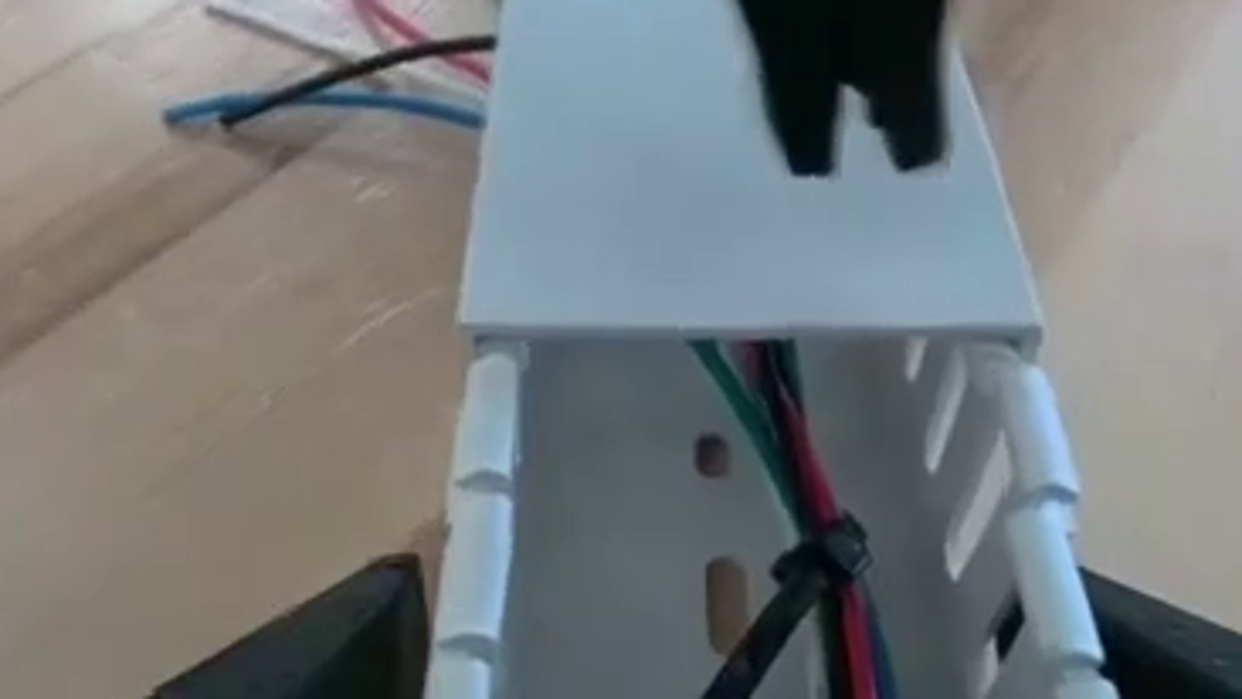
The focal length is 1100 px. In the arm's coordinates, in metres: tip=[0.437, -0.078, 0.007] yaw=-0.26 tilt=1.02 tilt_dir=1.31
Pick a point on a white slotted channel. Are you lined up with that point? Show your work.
White slotted channel: at (619, 656)
Spot straight below the gripper: (726, 678)
Offset right in the image: about -0.012 m
Offset up in the image: about 0.003 m
Image right, in the arm's axes = (cos(yaw), sin(yaw)) = (cos(-0.26), sin(-0.26)) = (0.966, -0.257)
Image up, in the arm's axes = (-sin(yaw), cos(yaw)) = (0.257, 0.966)
Move = offset right * image right + offset up * image up = -0.012 * (0.966, -0.257) + 0.003 * (0.257, 0.966) = (-0.011, 0.006) m
Goal = tip + move = (0.437, -0.078) + (-0.011, 0.006) = (0.426, -0.072) m
Length of the move = sqrt((-0.011)^2 + 0.006^2) = 0.013 m
Lined up (within 0.02 m)? 0.013 < 0.02, so yes
